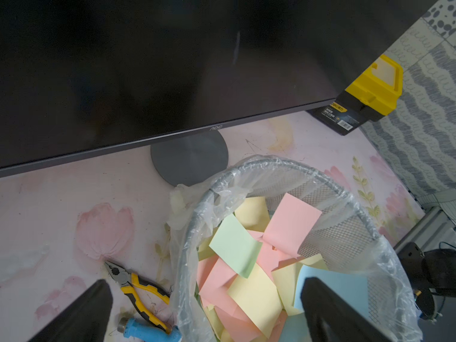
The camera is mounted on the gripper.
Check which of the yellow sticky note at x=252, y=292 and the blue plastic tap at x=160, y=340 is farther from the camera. blue plastic tap
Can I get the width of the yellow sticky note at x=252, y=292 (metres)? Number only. 0.070
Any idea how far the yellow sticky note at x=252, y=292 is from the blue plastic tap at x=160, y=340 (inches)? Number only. 8.0
